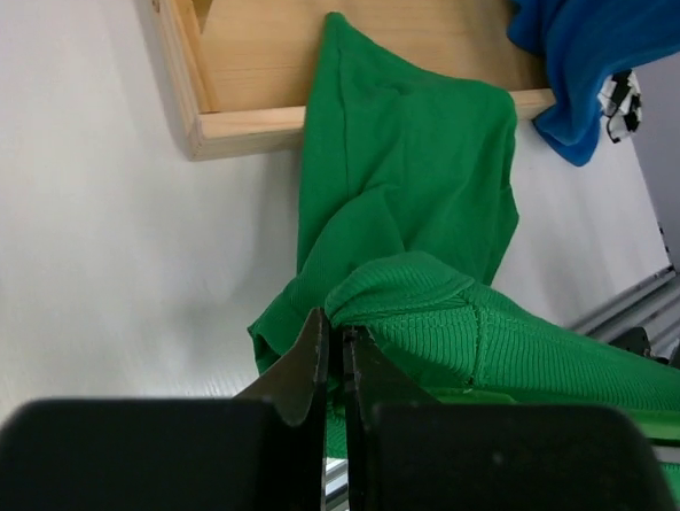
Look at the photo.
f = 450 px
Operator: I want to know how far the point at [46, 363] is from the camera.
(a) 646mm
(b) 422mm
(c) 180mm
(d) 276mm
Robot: (d)
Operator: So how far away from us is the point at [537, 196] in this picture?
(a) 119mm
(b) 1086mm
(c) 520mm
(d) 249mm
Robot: (c)
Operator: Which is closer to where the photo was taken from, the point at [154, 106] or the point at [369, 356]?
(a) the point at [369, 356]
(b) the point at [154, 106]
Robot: (a)
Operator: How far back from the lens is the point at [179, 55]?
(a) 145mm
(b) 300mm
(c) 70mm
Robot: (b)
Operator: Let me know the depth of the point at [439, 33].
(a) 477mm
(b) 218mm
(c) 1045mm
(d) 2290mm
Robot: (a)
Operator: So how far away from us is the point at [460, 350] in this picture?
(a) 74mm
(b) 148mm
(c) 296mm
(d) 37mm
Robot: (b)
